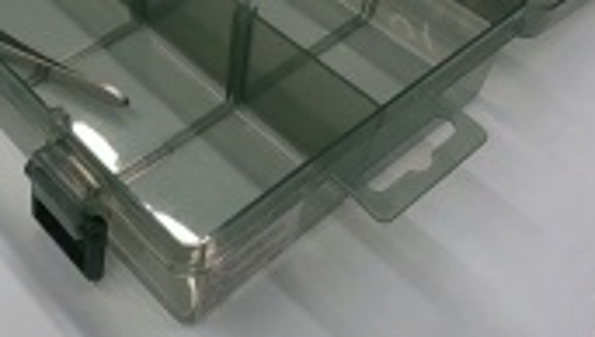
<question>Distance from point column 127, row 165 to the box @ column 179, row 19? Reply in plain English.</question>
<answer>Around 5.1 centimeters, point to point.</answer>
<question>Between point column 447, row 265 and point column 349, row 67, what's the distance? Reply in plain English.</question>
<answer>7.6 centimeters</answer>
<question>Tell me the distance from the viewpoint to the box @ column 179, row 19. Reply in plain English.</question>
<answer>The box @ column 179, row 19 sits about 23.6 centimeters away.</answer>
